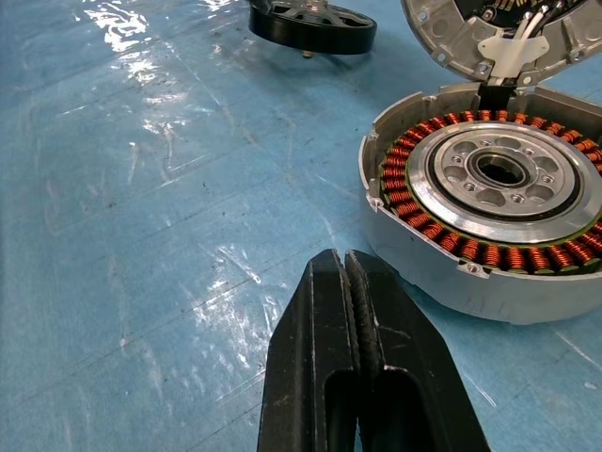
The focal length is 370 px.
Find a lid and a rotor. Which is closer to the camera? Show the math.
Lid: pixel (499, 28), depth ≈ 14.0 cm
Rotor: pixel (310, 24), depth ≈ 21.1 cm
Comparison: 14.0 < 21.1
Closer: lid
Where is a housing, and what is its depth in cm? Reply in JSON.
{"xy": [489, 203], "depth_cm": 12.4}
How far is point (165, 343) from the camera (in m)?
0.129
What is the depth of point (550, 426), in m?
0.103
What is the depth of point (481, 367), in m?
0.115
